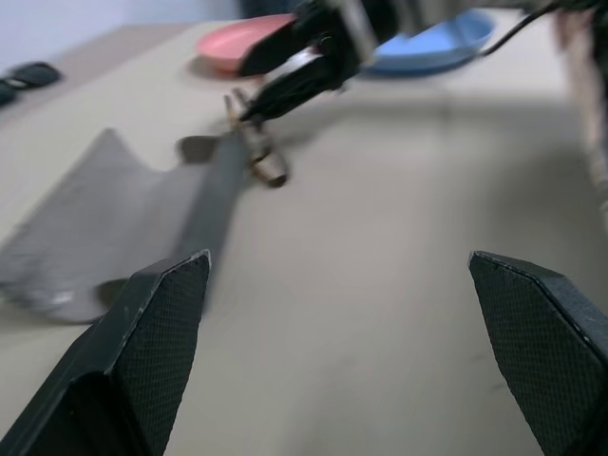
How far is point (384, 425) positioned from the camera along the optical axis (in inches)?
5.77

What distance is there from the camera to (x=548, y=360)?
6.8 centimetres

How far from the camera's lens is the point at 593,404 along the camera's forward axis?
59mm

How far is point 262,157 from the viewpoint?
11.95 inches

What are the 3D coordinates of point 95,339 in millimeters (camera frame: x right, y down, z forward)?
(-34, 18, 60)

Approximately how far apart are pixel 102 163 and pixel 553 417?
0.30 m

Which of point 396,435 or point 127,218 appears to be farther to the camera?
point 127,218

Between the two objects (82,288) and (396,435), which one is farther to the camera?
(82,288)

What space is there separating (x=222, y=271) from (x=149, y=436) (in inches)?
6.55

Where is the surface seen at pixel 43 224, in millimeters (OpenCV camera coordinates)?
(-160, -3, 227)

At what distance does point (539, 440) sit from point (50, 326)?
23.6 centimetres

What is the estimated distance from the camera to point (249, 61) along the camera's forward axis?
0.31 m

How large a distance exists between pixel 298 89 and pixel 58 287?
209mm

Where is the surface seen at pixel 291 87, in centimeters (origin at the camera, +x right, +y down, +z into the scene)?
(-1.0, -10.7, 28.2)

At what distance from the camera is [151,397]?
6.5 centimetres

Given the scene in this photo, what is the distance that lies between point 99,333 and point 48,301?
0.19 m

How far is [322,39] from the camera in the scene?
0.897ft

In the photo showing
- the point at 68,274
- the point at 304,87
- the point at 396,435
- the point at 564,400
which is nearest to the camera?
the point at 564,400

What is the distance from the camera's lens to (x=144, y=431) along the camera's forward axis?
62mm

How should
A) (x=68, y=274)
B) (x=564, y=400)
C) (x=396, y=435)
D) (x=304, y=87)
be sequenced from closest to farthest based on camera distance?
(x=564, y=400), (x=396, y=435), (x=68, y=274), (x=304, y=87)

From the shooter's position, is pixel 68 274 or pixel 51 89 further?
pixel 51 89

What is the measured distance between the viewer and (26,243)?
215 mm

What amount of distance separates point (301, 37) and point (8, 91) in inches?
19.23
